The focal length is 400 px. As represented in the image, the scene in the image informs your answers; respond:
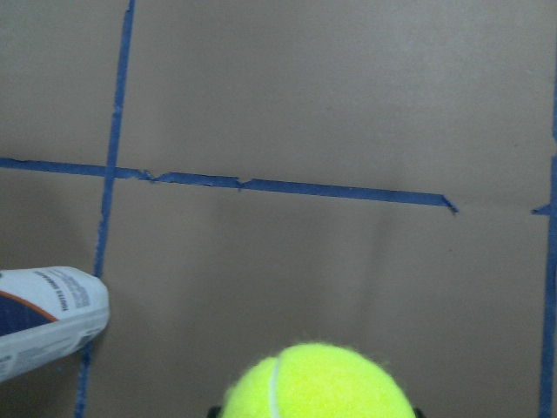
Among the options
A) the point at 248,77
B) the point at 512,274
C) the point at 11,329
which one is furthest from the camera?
the point at 248,77

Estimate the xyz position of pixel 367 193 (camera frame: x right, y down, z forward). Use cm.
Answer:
(7.8, -1.2, 35.5)

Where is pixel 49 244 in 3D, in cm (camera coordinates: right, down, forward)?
(-22.4, 3.6, 39.1)

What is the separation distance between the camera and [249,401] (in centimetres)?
12.6

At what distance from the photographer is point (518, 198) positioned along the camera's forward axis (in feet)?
1.110

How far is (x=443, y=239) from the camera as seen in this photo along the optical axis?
0.343 m

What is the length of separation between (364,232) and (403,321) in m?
0.082

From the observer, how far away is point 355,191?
356mm

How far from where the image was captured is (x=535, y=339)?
32.8cm

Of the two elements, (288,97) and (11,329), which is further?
(288,97)

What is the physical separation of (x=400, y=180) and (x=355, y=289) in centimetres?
10.3

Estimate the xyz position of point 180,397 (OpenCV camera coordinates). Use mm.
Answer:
(-89, 171, 361)

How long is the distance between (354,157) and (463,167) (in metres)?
0.093

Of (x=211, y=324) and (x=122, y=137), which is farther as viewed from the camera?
(x=122, y=137)

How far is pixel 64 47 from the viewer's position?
0.406 metres

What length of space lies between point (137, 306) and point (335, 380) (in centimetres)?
28.8

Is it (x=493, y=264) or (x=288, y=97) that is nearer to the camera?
(x=493, y=264)

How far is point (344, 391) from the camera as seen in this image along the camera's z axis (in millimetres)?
128

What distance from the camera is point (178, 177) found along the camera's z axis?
1.242ft

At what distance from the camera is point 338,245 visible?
354 mm

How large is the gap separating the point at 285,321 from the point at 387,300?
9.0 cm

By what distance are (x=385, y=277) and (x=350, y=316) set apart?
0.045 metres

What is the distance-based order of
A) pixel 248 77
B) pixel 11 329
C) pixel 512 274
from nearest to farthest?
pixel 11 329 < pixel 512 274 < pixel 248 77
